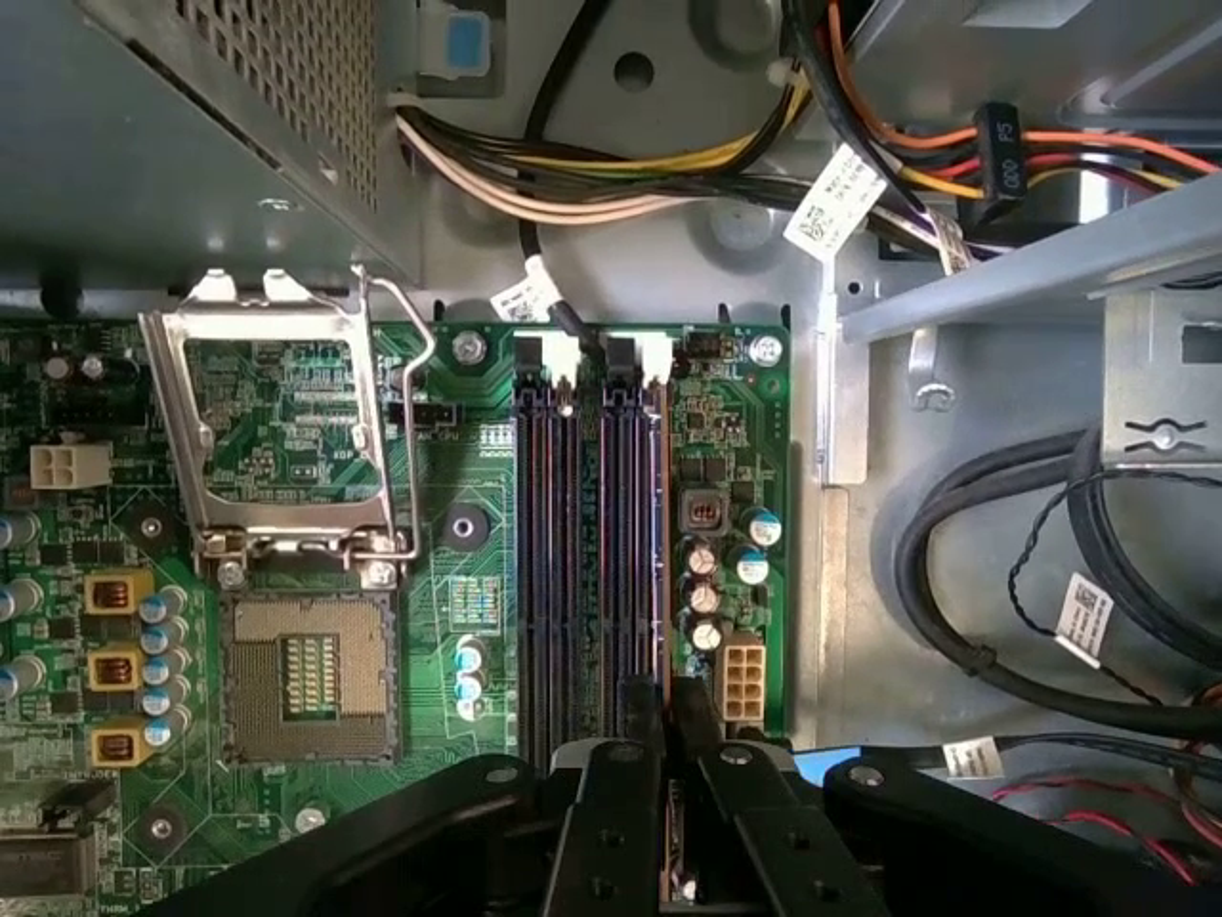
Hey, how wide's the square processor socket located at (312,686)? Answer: Around 4 centimetres.
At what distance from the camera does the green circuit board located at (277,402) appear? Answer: Around 18 centimetres.
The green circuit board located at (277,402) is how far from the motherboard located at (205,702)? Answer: Around 8 centimetres.
